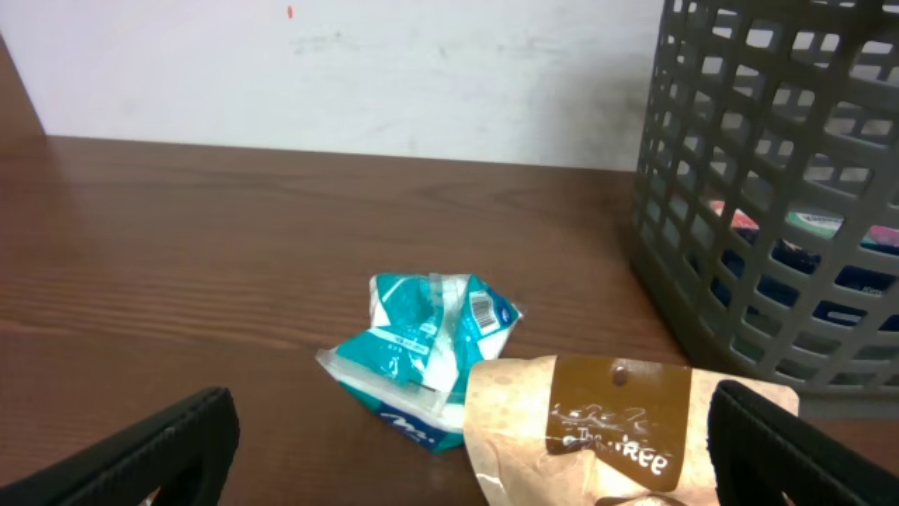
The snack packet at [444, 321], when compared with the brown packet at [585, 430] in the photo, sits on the left.
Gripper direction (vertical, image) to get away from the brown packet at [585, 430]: up.
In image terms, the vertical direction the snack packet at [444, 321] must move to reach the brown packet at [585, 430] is down.
